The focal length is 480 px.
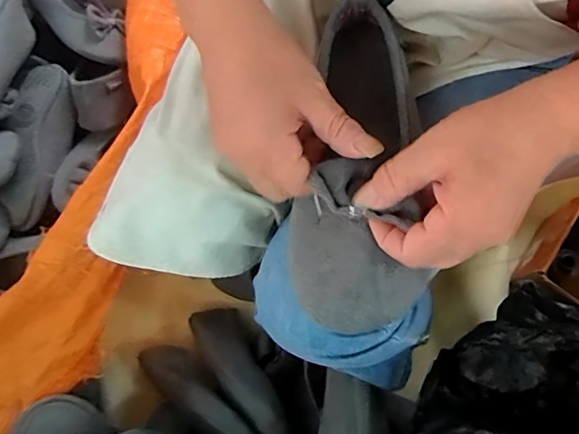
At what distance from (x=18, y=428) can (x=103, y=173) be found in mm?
298

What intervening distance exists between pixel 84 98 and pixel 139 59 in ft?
0.390

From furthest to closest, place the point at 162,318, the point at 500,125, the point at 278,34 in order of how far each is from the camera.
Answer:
the point at 162,318 > the point at 278,34 > the point at 500,125

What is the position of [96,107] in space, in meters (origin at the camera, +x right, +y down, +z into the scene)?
(-0.273, -0.163, 0.747)

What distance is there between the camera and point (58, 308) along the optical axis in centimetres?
63.1

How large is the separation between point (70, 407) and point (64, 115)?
39.9cm

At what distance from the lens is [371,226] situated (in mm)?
294

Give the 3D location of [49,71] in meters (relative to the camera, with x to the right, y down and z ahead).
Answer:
(-0.346, -0.218, 0.766)

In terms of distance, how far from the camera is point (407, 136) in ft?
1.032

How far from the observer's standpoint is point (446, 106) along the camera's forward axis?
37.0 cm

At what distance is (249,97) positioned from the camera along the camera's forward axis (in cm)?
27.1

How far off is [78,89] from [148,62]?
0.479 ft

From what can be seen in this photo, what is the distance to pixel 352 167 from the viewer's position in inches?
11.75

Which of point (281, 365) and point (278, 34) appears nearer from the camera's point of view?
point (278, 34)

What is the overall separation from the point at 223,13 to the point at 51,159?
0.550 meters

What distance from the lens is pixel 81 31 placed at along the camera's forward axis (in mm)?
747

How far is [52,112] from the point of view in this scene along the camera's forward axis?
749 millimetres

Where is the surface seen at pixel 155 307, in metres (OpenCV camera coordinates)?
(-0.196, 0.135, 0.792)

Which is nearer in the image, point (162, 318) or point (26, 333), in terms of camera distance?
point (26, 333)

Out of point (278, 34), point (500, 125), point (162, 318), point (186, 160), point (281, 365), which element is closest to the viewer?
point (500, 125)

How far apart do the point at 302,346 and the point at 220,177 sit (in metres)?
0.135

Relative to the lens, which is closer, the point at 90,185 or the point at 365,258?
the point at 365,258

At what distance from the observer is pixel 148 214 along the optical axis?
0.375 meters
